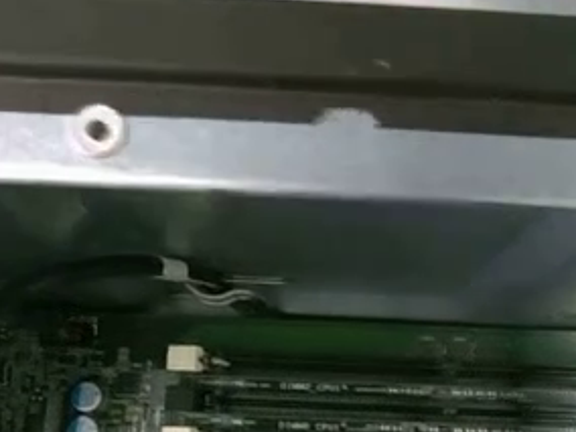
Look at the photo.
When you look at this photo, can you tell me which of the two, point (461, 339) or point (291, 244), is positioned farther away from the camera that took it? point (461, 339)
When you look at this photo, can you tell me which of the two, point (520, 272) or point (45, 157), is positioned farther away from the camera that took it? point (520, 272)
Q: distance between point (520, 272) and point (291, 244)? About 49 millimetres apart.
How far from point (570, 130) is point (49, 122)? Best guess: 49 millimetres.
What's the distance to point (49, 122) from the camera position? About 76 millimetres from the camera.
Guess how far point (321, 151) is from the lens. Roughly 76 millimetres.
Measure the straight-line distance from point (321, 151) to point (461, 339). Roughly 156 millimetres in a straight line.
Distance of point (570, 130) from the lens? Looks like 77 millimetres.
